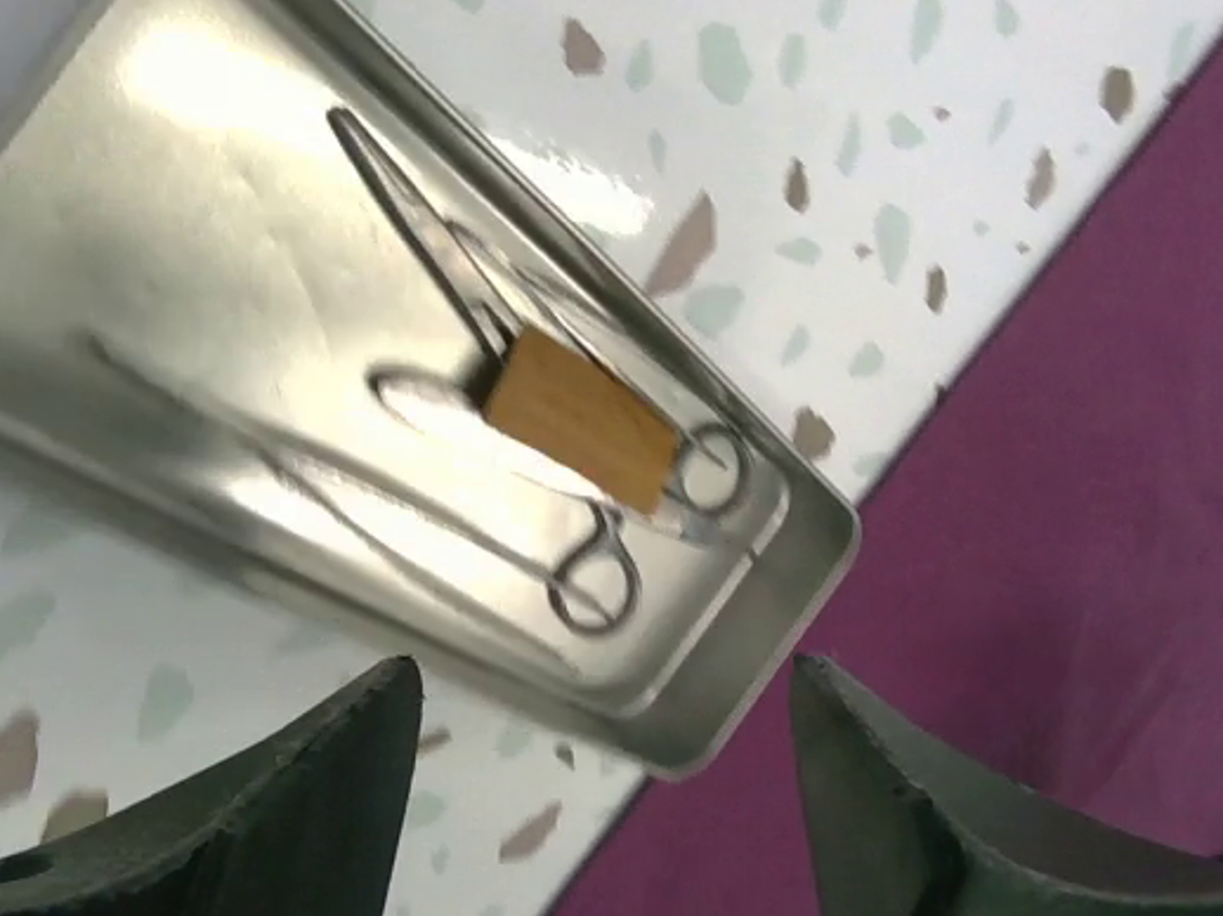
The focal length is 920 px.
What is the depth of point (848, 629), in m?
0.31
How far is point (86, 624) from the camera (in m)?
0.17
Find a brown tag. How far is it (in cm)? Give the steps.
Pixel: (560, 404)
Opposite edges: (563, 463), (613, 378)
Apparent span = √((613 − 563)² + (463 − 378)²) = 99 px
True span ≈ 2.3 cm
Depth = focal length × true span ÷ apparent span = 920 × 2.3 ÷ 99 = 21.4 cm
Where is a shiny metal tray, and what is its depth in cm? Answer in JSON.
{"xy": [166, 208], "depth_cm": 15.5}
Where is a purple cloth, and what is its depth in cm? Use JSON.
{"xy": [1075, 589], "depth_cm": 38.4}
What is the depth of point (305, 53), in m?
0.16
